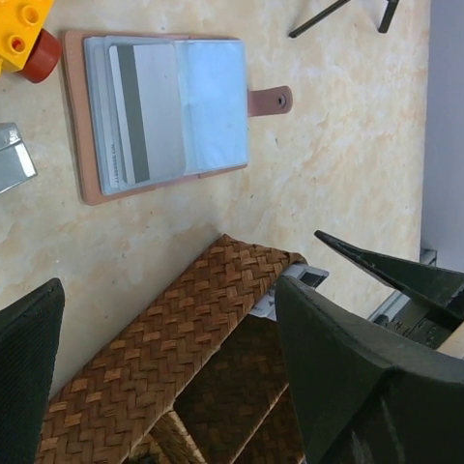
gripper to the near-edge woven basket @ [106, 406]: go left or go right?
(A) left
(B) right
A

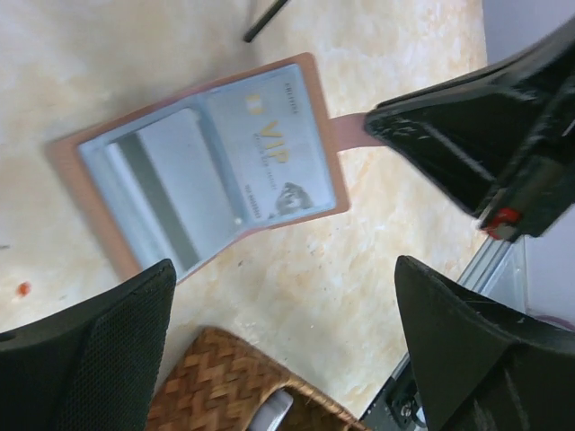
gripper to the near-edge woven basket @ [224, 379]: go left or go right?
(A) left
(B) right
A

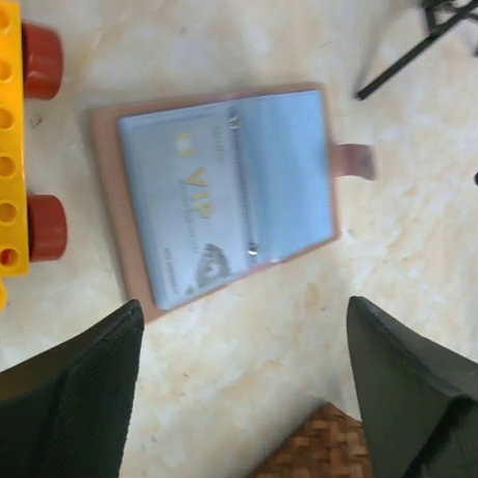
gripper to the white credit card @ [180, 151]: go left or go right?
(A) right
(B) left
B

